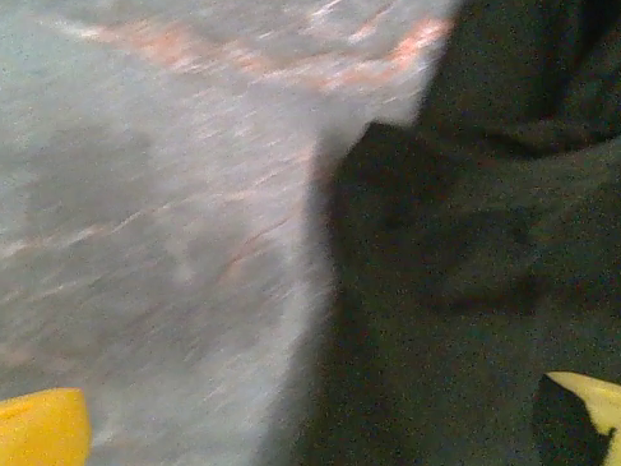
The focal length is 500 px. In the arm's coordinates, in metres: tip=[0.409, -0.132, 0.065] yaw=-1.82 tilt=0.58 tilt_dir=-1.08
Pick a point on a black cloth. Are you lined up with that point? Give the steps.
Black cloth: pixel (513, 226)
Where the gripper would land: (230, 329)
Gap right in the image ≈ 0.083 m
Gap up in the image ≈ 0.026 m
Image right, in the arm's axes = (cos(yaw), sin(yaw)) = (cos(-1.82), sin(-1.82)) = (-0.247, -0.969)
Image up, in the arm's axes = (-sin(yaw), cos(yaw)) = (0.969, -0.247)
Move = gap right · image right + gap up · image up = 0.083 · (-0.247, -0.969) + 0.026 · (0.969, -0.247) = (0.005, -0.087) m
New position = tip + move = (0.409, -0.132) + (0.005, -0.087) = (0.414, -0.219) m
Length of the move = √(0.005² + (-0.087)²) = 0.087 m
Lined up (within 0.02 m)? 0.087 ≥ 0.02, so no
